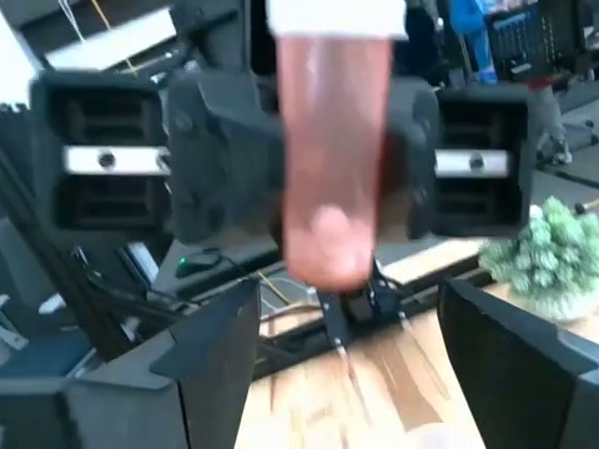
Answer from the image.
need to line up on the orange white-capped medicine bottle, how much each way
[cm]
Answer: Left: 0.7cm; up: 6.3cm.
